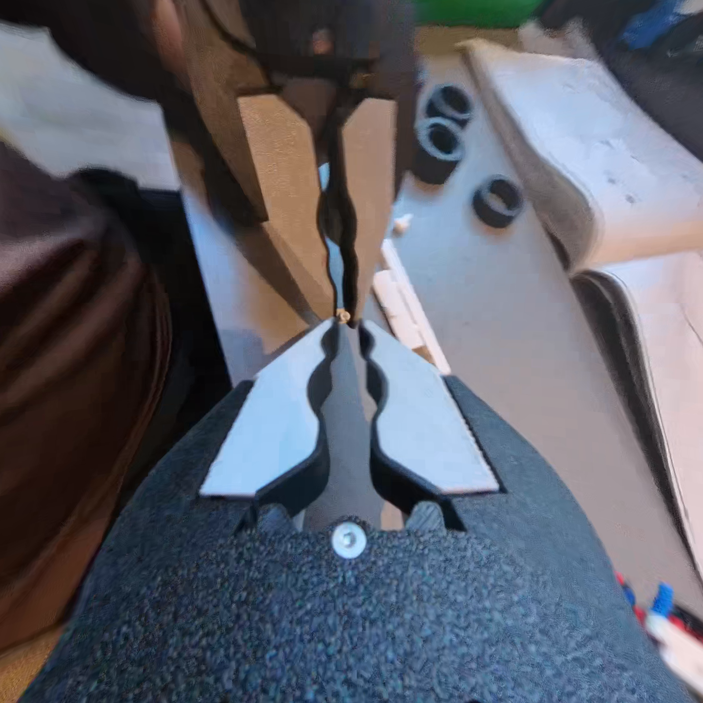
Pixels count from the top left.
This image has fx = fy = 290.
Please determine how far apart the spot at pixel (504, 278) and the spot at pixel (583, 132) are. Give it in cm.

17.2 centimeters

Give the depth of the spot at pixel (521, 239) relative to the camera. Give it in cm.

24.8 centimeters

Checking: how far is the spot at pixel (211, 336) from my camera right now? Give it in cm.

28.2 centimeters

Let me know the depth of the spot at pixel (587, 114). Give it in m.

0.285 meters

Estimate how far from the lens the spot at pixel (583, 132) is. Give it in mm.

268 millimeters

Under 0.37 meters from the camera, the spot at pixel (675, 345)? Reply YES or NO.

YES

